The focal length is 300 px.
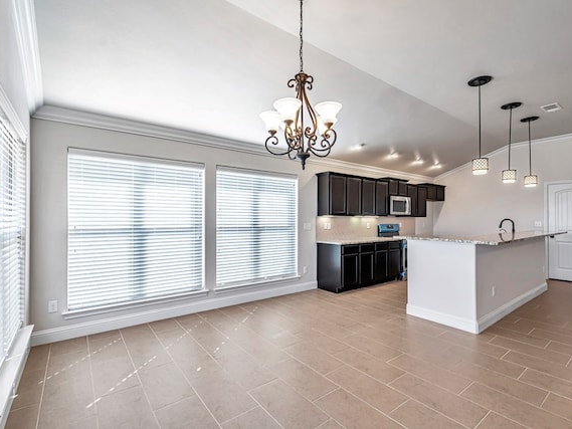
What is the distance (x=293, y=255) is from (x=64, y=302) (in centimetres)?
318

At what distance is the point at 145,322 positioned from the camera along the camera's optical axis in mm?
3729

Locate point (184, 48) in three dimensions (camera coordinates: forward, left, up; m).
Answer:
(2.57, 0.86, 1.41)

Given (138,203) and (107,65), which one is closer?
(107,65)

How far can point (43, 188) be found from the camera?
315 centimetres

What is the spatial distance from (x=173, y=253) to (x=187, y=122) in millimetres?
1697

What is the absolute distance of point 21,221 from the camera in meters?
2.74

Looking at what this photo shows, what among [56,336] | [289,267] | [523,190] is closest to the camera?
[56,336]

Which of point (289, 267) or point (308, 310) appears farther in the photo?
point (289, 267)

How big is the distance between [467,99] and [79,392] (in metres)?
5.18

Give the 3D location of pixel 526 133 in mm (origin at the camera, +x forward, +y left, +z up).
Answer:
(5493, -4531, 1532)

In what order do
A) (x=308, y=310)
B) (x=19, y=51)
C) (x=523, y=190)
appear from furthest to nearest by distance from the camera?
(x=523, y=190) → (x=308, y=310) → (x=19, y=51)

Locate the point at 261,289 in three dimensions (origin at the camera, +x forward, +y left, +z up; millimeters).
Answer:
(4767, 378, -1202)

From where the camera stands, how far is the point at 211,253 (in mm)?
4263

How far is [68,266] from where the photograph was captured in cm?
328

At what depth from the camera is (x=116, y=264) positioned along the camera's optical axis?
3559 mm

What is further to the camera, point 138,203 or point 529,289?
point 529,289

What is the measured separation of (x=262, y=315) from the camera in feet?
12.9

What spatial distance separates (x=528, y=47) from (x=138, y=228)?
14.8ft

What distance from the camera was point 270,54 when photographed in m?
2.78

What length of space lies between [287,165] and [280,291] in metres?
2.13

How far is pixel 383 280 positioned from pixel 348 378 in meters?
3.72

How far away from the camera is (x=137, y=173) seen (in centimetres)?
370
